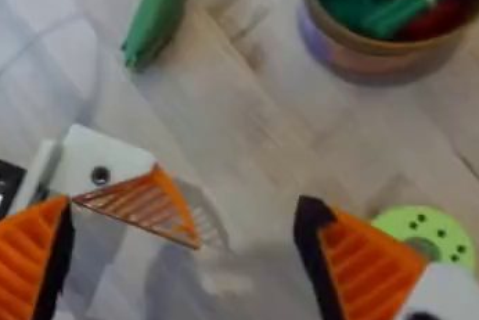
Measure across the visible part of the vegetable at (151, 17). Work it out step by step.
Physical size ≈ 3.8 cm
Edge pixels: (136, 11), (177, 28)
Size in the image = √((177 - 136)² + (28 - 11)²) = 44 px
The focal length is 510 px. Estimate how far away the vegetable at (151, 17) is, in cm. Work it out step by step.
Depth = focal length × physical size / size in the image = 510 × 3.8 / 44 = 44.0 cm
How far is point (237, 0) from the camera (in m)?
0.455
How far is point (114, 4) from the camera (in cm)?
47.1
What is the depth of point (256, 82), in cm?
44.7
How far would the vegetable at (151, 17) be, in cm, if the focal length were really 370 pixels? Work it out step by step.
Depth = focal length × physical size / size in the image = 370 × 3.8 / 44 = 32.0 cm
